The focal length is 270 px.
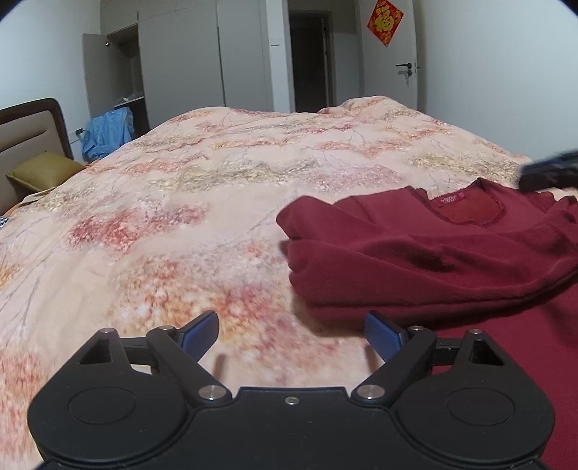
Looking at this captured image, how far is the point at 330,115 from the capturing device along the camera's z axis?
1.172 m

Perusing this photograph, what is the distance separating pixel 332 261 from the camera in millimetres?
169

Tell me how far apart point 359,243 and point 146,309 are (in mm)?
175

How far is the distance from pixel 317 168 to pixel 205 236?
0.275m

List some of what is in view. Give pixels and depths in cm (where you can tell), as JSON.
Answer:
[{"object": "wide bed", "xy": [202, 202], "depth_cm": 37.1}, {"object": "red diamond-shaped paper decoration", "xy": [385, 21]}]

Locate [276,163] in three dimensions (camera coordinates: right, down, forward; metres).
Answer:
(-0.034, -0.171, 0.528)

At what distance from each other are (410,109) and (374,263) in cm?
119.0

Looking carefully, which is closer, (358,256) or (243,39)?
(358,256)

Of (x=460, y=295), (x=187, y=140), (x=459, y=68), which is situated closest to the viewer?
(x=460, y=295)

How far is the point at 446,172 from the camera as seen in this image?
44.5cm

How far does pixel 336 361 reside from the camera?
0.156 metres

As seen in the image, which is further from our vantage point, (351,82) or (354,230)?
(351,82)

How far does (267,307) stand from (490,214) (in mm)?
324

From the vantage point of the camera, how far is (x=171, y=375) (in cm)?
6.8

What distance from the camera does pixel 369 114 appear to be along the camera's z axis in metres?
1.125

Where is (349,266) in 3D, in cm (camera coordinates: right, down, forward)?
(3.5, 1.1, 16.5)

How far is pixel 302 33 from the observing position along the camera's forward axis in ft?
10.578

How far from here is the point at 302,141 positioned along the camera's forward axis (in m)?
0.725
